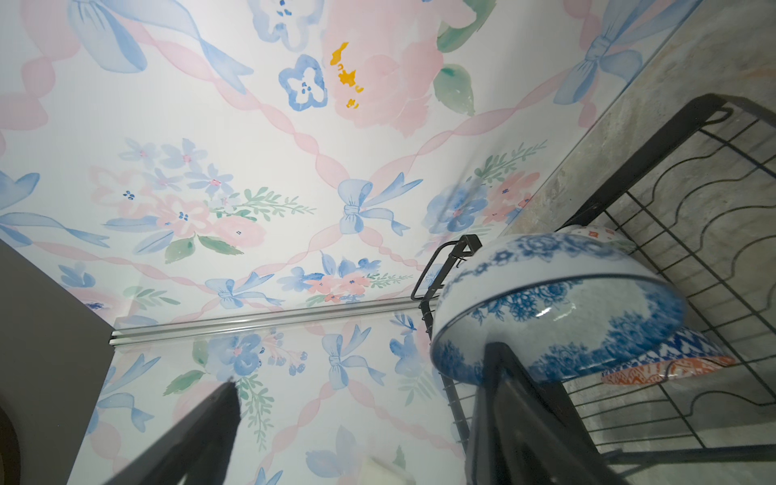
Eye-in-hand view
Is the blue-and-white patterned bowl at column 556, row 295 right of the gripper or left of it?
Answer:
Right, no doubt.
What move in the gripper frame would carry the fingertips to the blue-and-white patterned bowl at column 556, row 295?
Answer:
You'd move 5.1 inches right, 0.9 inches down and 3.3 inches forward.
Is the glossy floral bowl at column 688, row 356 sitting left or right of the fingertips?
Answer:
Right, I think.
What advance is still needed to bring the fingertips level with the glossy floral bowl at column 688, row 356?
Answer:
Approximately 5.4 inches.
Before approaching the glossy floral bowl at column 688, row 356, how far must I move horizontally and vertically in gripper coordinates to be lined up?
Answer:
The alignment correction needed for the glossy floral bowl at column 688, row 356 in the gripper's frame is 13.2 inches right and 5.4 inches down.
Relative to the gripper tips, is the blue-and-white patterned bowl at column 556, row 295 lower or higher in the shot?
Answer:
In the shot, the blue-and-white patterned bowl at column 556, row 295 appears higher than the gripper tips.
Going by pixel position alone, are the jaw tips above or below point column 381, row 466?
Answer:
The jaw tips appear above point column 381, row 466 in the frame.
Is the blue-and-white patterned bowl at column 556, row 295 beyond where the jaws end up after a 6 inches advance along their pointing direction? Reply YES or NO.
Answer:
NO
